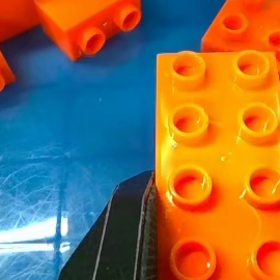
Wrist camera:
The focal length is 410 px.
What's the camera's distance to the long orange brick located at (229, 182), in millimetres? About 93mm.
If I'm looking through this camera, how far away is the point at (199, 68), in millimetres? About 110mm.
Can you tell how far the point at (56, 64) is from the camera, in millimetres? About 152mm.
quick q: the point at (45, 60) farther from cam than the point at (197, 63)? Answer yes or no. Yes.
